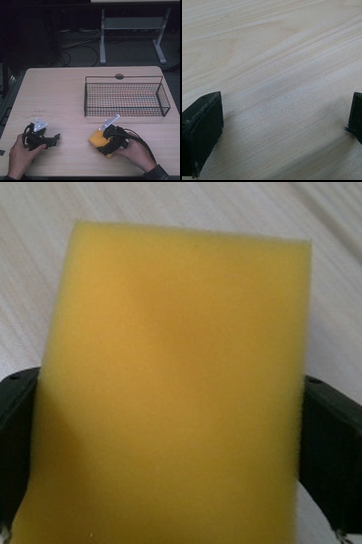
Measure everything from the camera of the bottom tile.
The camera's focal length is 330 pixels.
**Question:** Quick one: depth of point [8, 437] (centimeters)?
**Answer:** In camera coordinates, point [8, 437] has a depth of 6.6 cm.

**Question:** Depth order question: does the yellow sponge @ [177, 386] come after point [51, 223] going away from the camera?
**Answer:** no

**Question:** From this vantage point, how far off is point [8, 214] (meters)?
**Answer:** The z-distance from the camera to point [8, 214] is 0.146 m.

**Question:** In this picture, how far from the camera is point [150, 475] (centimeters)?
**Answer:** Relative to the camera, point [150, 475] sits at a depth of 7.9 cm.

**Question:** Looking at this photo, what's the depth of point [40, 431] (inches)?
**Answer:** The depth of point [40, 431] is 3.1 in.

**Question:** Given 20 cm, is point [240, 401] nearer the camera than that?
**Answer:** yes

